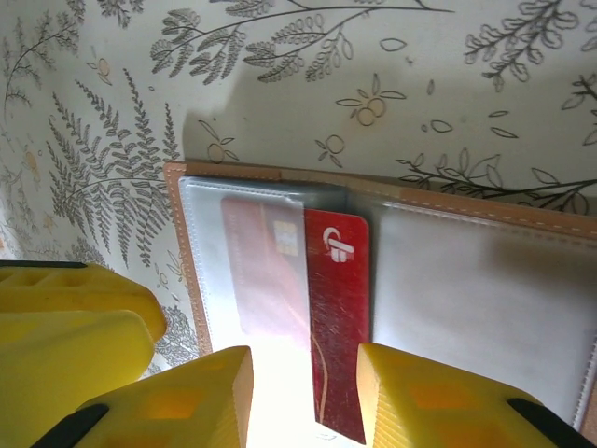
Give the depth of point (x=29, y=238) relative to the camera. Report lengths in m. 0.297
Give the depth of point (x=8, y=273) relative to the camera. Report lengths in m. 0.116
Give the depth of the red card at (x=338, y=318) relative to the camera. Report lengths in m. 0.120
